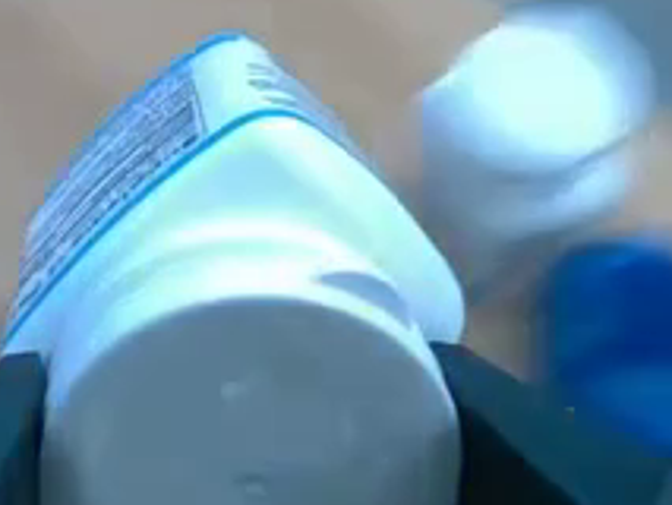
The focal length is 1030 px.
[request] I want the one farther from the camera, the spot at 522,446 or the white medicine bottle seen at 216,187. Tell me briefly.
[reply] That's the white medicine bottle seen at 216,187.
[request] Please tell me the depth of the spot at 181,440 as seen from the camera. Give it in cm. Round it. Tell me briefly.
[reply] 9 centimetres or so.
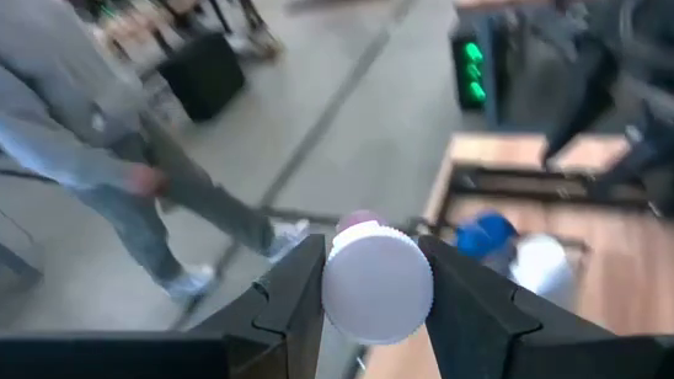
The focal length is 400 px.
[request] I want the one farther from the camera, the white-capped bottle seen at 375,283 or the spot at 364,185. Tell me briefly.
[reply] That's the spot at 364,185.
[request] Please tell me the depth of the spot at 170,110 as seen from the camera. Give it in cm. Round it. Tell me briefly.
[reply] 365 centimetres or so.
